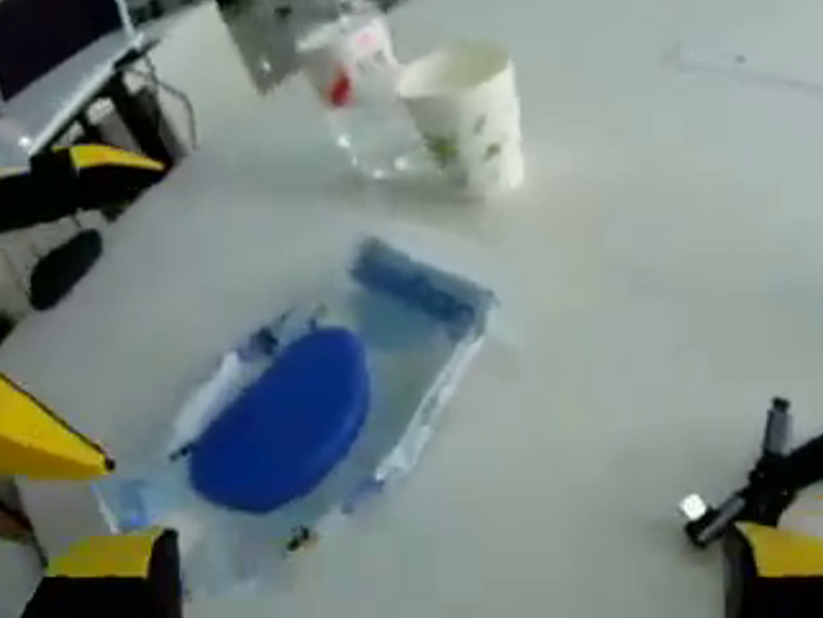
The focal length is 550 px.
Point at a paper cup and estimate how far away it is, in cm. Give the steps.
Position in the image: (457, 132)
Edge pixels: (426, 144), (516, 99)
Span in pixels = sqrt((516 - 426)^2 + (144 - 99)^2) = 101 px
Real span ≈ 5.7 cm
Depth = focal length * real span / span in pixels = 550 * 5.7 / 101 = 31.0 cm
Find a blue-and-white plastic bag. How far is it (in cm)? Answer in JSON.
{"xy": [419, 316], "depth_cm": 24.9}
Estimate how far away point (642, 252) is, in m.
0.265
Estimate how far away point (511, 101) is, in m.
0.294
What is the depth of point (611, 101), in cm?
37.5
